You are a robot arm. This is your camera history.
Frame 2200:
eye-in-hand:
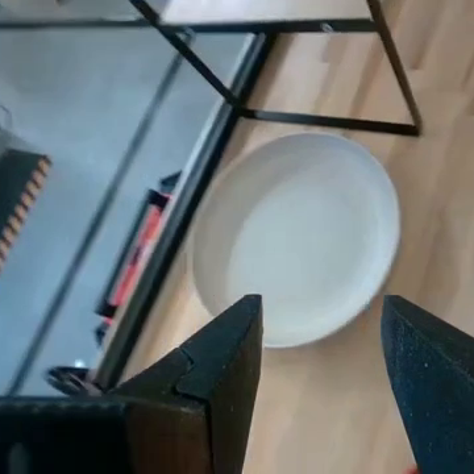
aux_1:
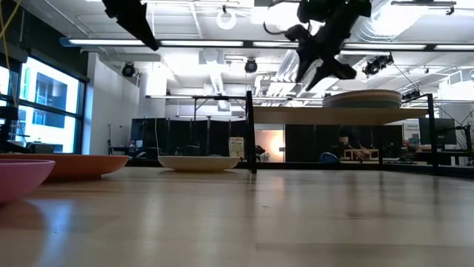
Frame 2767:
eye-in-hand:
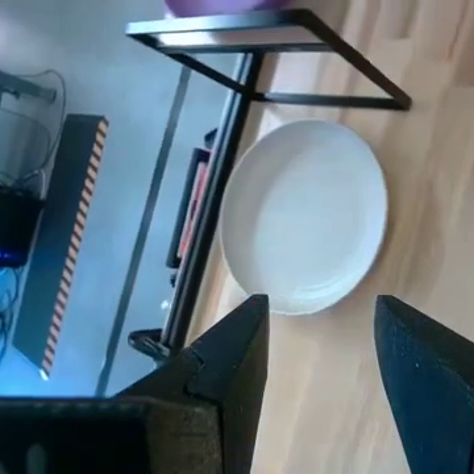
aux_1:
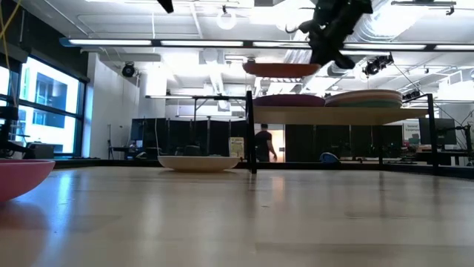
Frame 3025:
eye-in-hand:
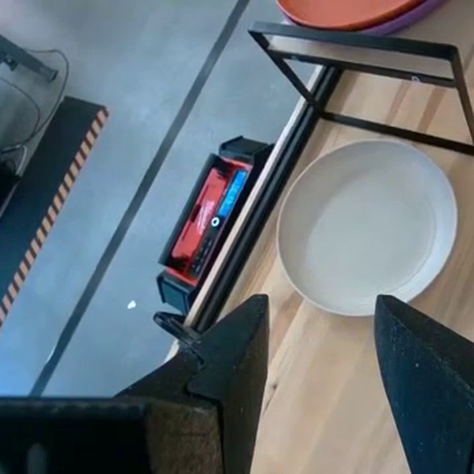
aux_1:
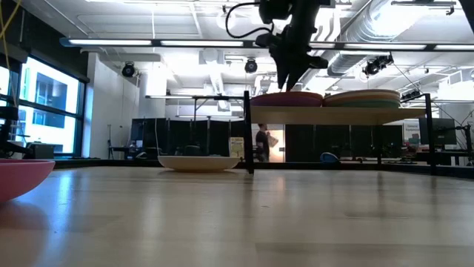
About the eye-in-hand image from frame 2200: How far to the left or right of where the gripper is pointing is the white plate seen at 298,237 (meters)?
0.002 m to the left to line up with the white plate seen at 298,237.
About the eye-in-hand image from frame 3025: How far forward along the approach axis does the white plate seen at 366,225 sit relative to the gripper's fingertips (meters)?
Close to 0.365 m.
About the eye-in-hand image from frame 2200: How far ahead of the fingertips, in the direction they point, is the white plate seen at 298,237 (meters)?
0.279 m forward.
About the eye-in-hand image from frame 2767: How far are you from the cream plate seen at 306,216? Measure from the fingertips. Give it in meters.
That's about 0.348 m.
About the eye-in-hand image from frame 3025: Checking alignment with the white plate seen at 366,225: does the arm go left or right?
Right, judging by the image.
